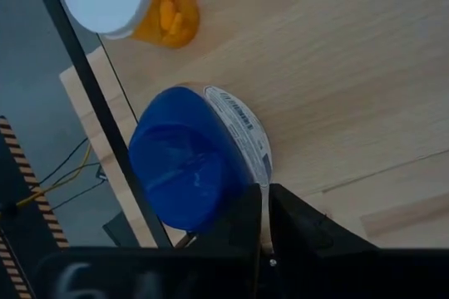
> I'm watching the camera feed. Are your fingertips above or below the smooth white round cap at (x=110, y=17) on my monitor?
below
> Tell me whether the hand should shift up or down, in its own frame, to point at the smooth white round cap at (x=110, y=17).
up
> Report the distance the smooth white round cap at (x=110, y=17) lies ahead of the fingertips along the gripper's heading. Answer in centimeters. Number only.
4
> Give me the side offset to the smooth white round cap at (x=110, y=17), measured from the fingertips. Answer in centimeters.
left by 7
